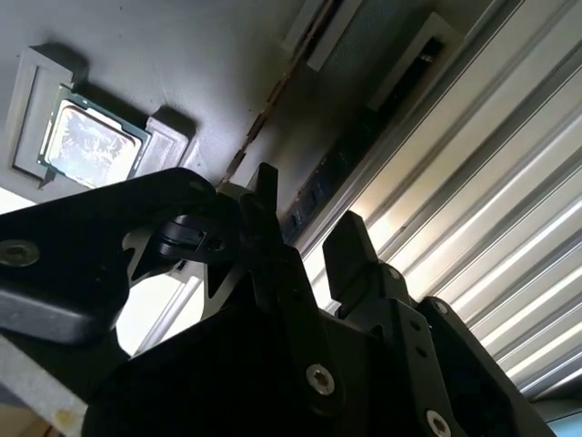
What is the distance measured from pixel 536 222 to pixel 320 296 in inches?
4.82

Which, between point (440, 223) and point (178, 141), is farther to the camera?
point (440, 223)

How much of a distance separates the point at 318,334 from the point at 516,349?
8.89 inches

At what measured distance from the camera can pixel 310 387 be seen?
60 mm

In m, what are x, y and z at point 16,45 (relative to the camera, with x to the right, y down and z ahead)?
(-0.105, -0.066, 0.137)

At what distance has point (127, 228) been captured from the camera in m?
0.08

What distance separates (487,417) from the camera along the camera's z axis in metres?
0.08

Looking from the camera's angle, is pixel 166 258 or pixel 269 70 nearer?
pixel 166 258

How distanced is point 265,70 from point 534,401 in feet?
0.97

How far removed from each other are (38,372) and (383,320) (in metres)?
0.07

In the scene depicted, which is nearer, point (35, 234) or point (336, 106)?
point (35, 234)

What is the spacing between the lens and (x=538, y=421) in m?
0.08

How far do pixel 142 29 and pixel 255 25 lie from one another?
0.04m

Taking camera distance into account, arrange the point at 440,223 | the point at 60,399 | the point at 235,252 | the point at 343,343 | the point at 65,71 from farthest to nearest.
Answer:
the point at 440,223
the point at 65,71
the point at 235,252
the point at 343,343
the point at 60,399

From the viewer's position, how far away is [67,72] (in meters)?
0.13

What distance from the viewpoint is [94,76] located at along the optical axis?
0.14m

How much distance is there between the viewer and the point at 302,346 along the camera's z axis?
0.222 feet

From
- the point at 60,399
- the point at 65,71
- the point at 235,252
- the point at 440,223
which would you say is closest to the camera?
the point at 60,399

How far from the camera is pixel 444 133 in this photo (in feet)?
0.54

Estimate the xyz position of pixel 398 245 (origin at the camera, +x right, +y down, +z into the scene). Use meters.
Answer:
(0.058, 0.015, 0.194)

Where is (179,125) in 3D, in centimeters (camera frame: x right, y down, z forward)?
(-4.6, -3.9, 15.0)

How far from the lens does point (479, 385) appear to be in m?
0.08

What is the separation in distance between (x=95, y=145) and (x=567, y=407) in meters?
0.33
